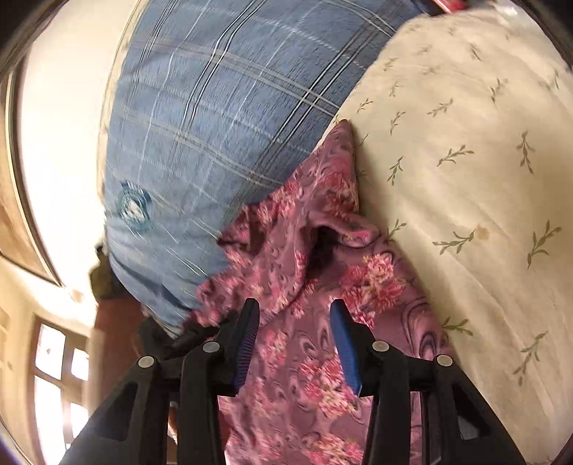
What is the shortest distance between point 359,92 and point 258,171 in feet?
0.622

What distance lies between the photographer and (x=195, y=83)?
0.251m

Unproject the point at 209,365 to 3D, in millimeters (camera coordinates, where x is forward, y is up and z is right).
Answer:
(66, -46, -27)

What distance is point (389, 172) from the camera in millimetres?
138

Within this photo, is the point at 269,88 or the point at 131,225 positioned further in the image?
the point at 131,225

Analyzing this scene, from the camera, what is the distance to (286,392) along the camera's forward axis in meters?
0.179

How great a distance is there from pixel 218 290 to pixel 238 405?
0.258 metres

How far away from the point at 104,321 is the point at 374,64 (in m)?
1.142

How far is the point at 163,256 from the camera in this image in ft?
1.650

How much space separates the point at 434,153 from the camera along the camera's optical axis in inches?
4.15

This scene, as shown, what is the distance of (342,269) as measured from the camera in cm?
15.7

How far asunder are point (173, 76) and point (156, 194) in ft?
0.769

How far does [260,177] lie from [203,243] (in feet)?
0.655

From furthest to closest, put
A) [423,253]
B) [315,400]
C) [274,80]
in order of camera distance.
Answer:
[274,80]
[315,400]
[423,253]

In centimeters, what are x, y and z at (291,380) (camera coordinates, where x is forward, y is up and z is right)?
(17.7, -13.8, 0.4)

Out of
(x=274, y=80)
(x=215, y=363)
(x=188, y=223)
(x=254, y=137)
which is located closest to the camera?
(x=215, y=363)

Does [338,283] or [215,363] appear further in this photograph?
[338,283]

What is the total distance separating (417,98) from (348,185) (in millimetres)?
89

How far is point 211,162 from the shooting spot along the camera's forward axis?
0.333m

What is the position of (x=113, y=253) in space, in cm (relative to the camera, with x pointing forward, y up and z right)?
(58.1, -5.8, -57.4)

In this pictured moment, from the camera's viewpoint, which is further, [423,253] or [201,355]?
[423,253]

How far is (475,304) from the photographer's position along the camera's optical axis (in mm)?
73

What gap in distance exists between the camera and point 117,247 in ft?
1.802
